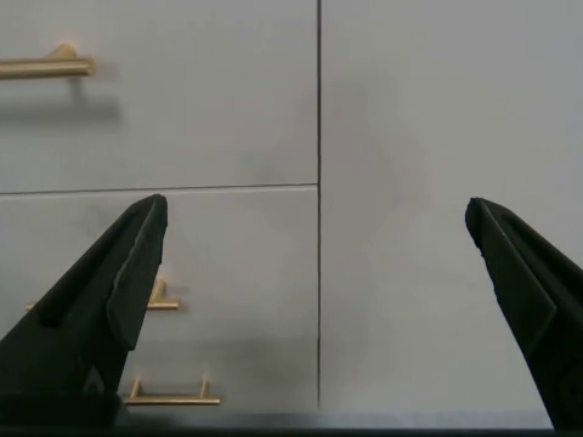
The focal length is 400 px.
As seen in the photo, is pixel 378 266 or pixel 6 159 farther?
pixel 378 266

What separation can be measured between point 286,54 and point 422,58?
8.6cm

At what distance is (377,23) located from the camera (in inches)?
9.23

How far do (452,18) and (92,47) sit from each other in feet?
0.704

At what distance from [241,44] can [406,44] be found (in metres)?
0.101

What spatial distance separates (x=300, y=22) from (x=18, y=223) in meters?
0.285

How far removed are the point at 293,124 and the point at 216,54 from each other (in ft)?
0.227

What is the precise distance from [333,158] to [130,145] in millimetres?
149

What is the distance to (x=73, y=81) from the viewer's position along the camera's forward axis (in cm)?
25.2

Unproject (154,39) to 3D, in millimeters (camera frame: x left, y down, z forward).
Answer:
(81, -107, 236)

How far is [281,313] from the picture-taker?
45.0cm

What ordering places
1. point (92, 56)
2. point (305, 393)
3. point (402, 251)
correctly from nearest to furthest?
1. point (92, 56)
2. point (402, 251)
3. point (305, 393)

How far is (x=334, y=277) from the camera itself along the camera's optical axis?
40.7cm

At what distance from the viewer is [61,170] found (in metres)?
0.299

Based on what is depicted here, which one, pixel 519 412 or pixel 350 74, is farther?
pixel 519 412

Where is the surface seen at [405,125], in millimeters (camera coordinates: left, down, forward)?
(-81, -66, 284)

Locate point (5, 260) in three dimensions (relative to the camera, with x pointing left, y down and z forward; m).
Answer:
(0.267, 0.039, 0.370)

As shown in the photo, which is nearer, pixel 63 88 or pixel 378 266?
pixel 63 88

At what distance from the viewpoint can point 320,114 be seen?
0.276 m

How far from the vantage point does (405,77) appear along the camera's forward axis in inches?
10.18

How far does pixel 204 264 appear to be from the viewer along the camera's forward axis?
1.257 ft

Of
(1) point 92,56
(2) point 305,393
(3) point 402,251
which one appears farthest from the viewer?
(2) point 305,393

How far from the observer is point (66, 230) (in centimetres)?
34.4
